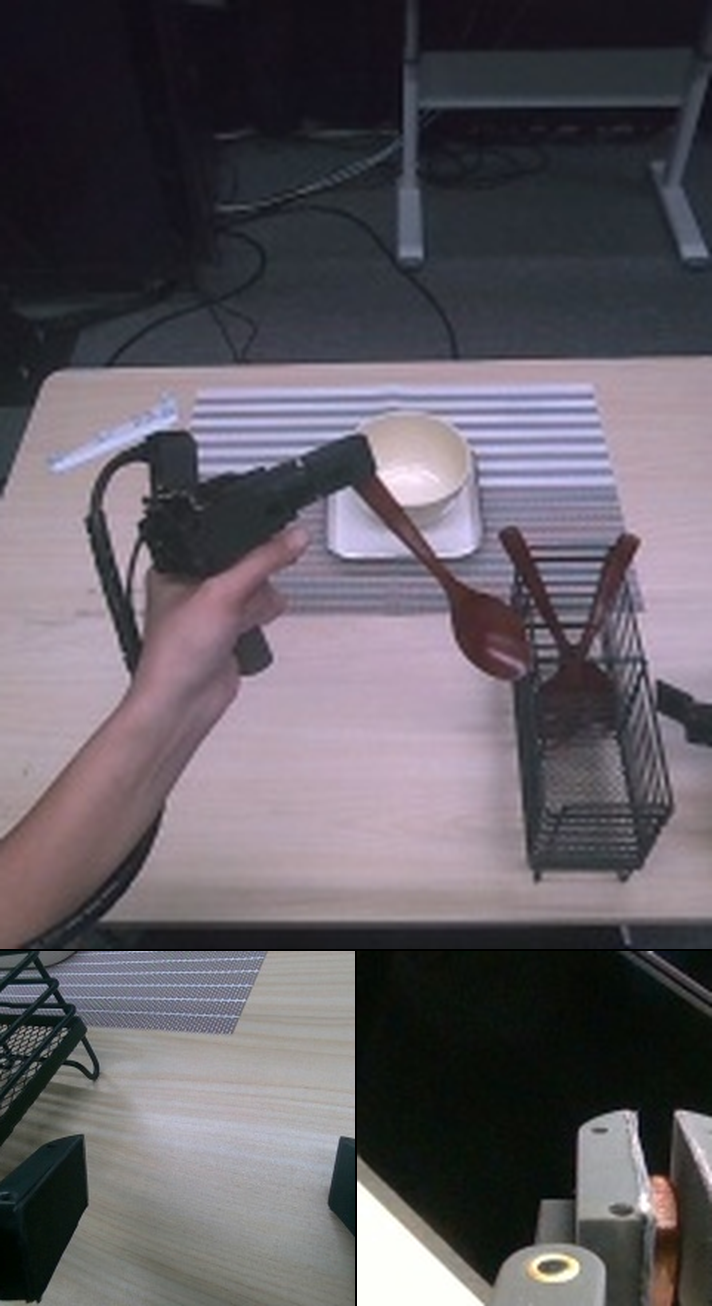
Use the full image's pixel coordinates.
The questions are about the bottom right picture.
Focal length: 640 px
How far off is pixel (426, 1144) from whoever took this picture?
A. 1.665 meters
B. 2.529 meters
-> A
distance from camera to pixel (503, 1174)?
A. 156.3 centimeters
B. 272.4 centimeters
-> A
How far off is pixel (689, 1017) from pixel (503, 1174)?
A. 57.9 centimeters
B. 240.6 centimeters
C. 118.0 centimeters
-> A
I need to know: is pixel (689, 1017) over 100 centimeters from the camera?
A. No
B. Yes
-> B
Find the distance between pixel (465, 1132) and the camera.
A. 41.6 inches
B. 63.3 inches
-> B
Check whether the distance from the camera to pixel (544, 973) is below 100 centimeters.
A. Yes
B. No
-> B
